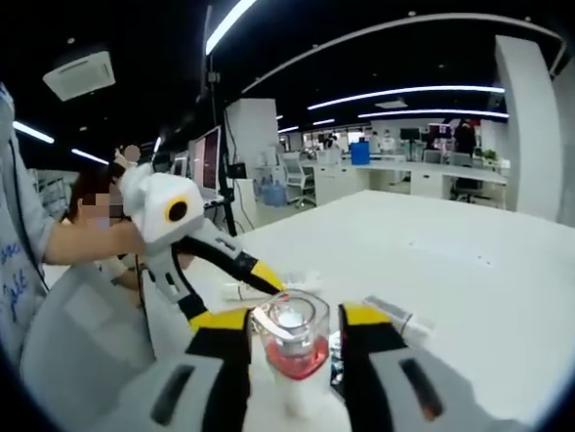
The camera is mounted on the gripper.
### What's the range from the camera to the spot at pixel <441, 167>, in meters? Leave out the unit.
2.119

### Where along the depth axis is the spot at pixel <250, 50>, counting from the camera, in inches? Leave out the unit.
93.3

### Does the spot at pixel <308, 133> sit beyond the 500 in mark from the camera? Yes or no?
no

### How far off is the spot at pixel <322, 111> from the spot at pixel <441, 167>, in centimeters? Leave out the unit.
372.7

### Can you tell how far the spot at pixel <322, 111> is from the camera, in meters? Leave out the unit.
4.950

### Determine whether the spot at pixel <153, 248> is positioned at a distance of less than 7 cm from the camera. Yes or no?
no

